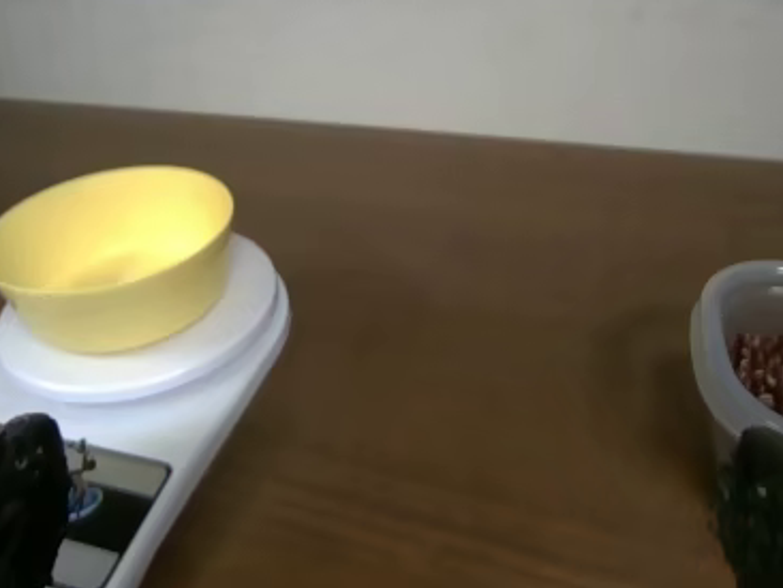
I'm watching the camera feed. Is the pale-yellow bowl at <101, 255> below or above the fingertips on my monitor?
above

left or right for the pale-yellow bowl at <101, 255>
left

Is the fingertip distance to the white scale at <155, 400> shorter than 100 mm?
no

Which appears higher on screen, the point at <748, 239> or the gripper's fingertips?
the point at <748, 239>

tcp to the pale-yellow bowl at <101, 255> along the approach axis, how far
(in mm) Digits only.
269

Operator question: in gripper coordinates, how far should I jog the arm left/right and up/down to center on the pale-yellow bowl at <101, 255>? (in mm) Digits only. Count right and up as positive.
(-171, -117)

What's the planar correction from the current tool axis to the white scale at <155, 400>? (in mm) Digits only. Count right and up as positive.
(-115, -144)

